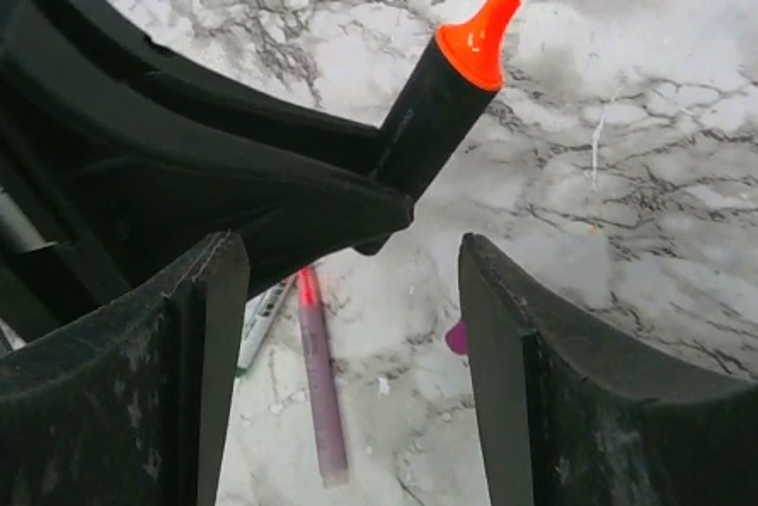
Are the gripper fingertips closer than 37 centimeters to the slim pink pen? Answer yes or no.
Yes.
How far does the TCP still need to travel forward to reach the level of the bright orange cap? In cm, please. No need to be exact. Leave out the unit.
6
The bright orange cap sits on which side of the fingers, left or right?
right
